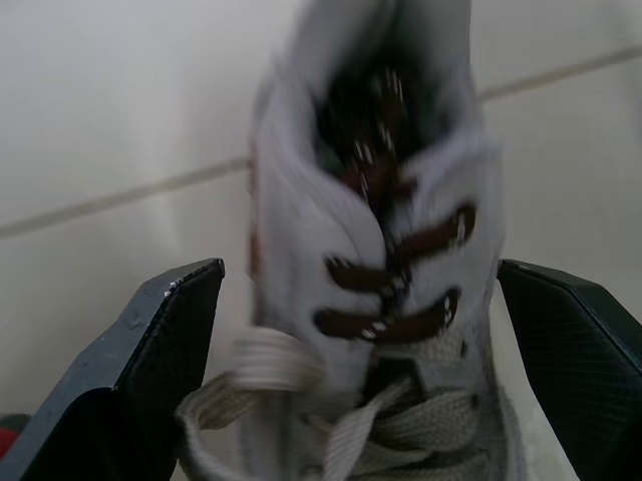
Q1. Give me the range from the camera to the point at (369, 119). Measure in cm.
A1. 9.0 centimetres

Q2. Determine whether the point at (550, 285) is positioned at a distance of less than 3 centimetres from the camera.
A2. No

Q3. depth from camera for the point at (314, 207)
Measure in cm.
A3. 7.5 centimetres

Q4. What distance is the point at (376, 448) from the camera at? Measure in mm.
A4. 75 millimetres

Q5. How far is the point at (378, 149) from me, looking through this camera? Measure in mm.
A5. 86 millimetres

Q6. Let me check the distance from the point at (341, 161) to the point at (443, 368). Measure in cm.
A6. 4.7 centimetres

